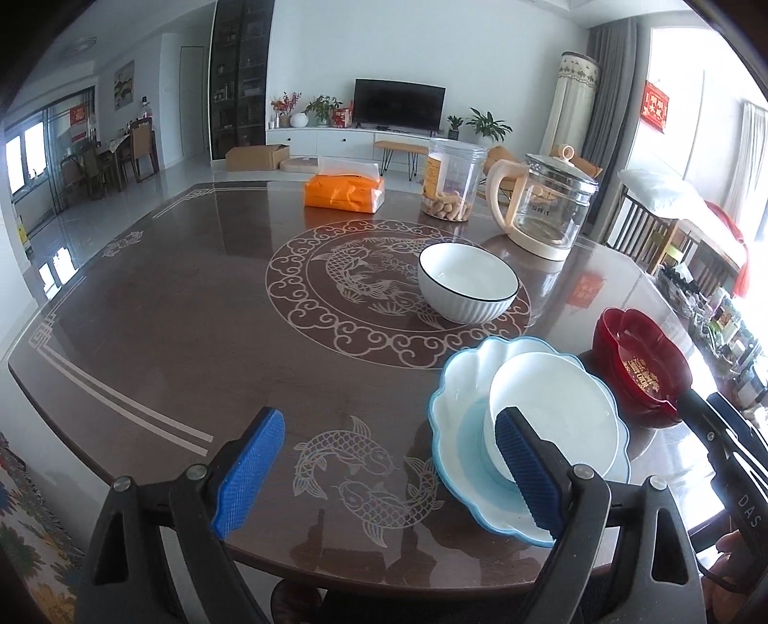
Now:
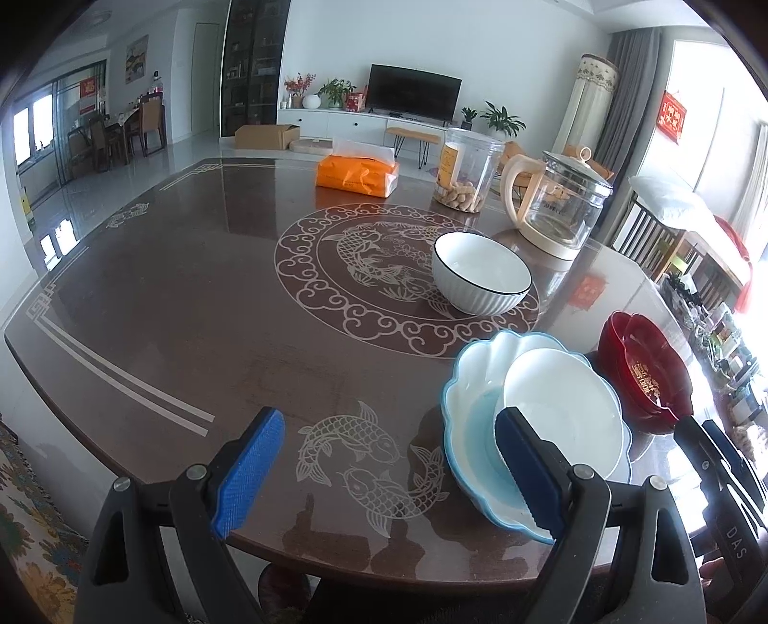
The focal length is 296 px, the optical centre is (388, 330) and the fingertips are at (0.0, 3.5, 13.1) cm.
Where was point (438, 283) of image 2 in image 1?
[425, 295]
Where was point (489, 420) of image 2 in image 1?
[481, 426]
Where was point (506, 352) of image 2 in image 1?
[494, 358]
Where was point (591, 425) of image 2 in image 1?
[585, 425]
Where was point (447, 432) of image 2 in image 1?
[435, 442]
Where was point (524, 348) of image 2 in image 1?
[512, 354]
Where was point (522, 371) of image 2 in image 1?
[511, 376]
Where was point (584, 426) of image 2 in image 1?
[578, 427]
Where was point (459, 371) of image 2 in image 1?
[446, 381]
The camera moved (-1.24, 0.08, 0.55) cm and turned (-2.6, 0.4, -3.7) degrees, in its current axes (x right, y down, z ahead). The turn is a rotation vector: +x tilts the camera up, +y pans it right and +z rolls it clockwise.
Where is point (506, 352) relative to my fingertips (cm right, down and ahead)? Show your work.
Same point in image 1: (494, 358)
Lens distortion: too large to triangulate
Estimated depth ≈ 24.0 cm
Right of the camera ≈ 10.1 cm
Down from the camera ≈ 1.9 cm
From the fingertips = (right, down, depth) - fingertips = (10.1, 1.9, 24.0) - (0.0, 3.5, 13.1) = (10.1, -1.6, 10.9) cm
Between the fingers? no
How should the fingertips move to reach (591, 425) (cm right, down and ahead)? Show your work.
Same point in image 1: (585, 425)
Lens distortion: too large to triangulate
Estimated depth ≈ 18.5 cm
Right of the camera ≈ 16.0 cm
Down from the camera ≈ 7.5 cm
From the fingertips = (right, down, depth) - fingertips = (16.0, 7.5, 18.5) - (0.0, 3.5, 13.1) = (16.0, 4.0, 5.4) cm
Between the fingers? no
